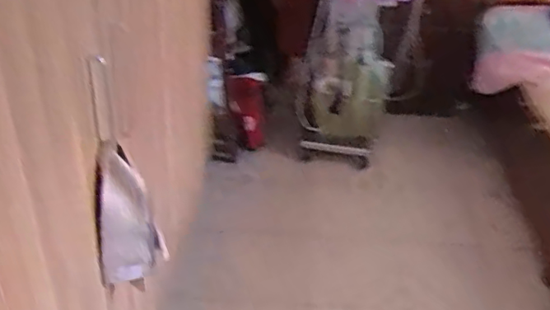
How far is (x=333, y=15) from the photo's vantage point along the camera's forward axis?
1.888 m

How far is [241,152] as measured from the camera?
2147mm

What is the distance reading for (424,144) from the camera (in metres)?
2.156

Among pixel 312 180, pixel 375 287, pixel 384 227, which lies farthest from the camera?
pixel 312 180

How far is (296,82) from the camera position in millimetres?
2085

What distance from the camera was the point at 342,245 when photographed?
1.903 metres

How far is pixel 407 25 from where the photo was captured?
190.4cm

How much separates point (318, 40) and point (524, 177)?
0.825 metres

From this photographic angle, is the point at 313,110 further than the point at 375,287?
Yes

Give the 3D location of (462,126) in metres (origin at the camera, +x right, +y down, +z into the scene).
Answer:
(0.682, -0.103, 2.090)

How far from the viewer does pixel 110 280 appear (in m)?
0.852

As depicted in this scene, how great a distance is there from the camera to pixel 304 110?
2.110 metres

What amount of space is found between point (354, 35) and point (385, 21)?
0.359 ft

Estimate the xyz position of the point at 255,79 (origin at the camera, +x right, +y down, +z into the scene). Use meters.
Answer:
(-0.069, -0.268, 2.043)

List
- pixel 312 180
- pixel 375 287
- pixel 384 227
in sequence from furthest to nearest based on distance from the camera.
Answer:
pixel 312 180 > pixel 384 227 > pixel 375 287

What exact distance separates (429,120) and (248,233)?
2.761 feet

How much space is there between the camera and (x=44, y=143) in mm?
685

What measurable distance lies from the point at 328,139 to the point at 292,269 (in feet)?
1.778

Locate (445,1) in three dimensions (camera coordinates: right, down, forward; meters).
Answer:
(0.672, -0.604, 2.257)

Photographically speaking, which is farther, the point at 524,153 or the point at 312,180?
the point at 312,180

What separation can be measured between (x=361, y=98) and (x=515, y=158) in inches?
21.51

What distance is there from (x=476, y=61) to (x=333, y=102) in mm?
527

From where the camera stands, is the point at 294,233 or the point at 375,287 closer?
the point at 375,287
